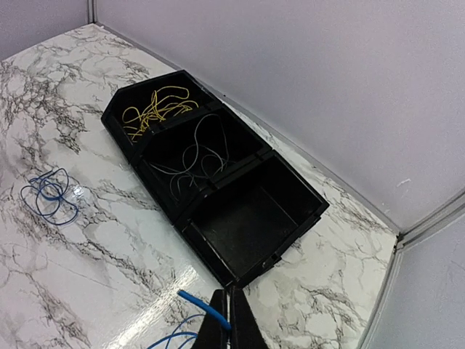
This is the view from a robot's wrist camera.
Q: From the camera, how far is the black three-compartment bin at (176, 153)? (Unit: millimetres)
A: 416 mm
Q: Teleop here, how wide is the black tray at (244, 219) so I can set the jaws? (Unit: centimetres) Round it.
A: 12 cm
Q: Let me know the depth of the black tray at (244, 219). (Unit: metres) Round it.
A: 0.38 m
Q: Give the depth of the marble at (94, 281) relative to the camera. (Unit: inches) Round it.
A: 11 in
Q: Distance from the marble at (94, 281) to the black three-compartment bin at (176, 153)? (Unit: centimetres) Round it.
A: 24 cm
